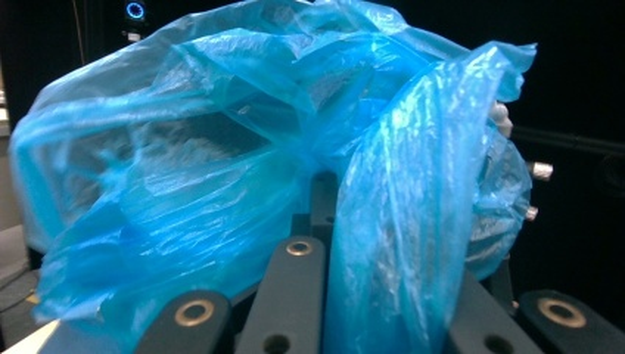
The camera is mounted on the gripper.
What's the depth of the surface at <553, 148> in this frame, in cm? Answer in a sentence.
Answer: The surface at <553, 148> sits 103.3 centimetres from the camera.
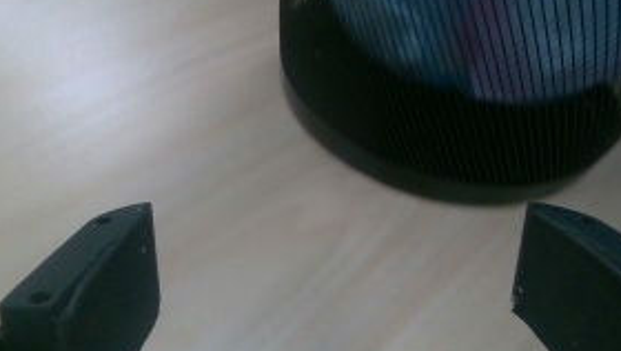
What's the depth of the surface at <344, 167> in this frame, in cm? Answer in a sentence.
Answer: The surface at <344, 167> sits 24.1 centimetres from the camera.
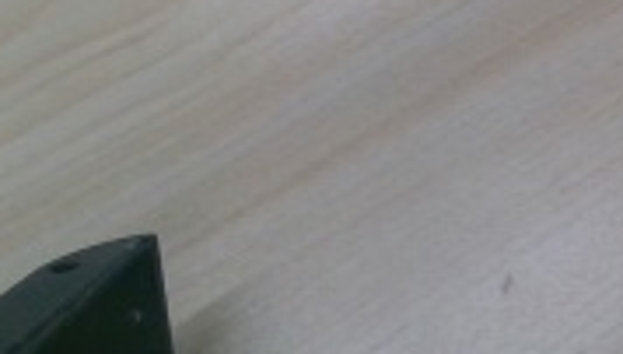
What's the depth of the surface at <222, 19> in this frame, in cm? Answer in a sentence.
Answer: The surface at <222, 19> sits 13.3 centimetres from the camera.
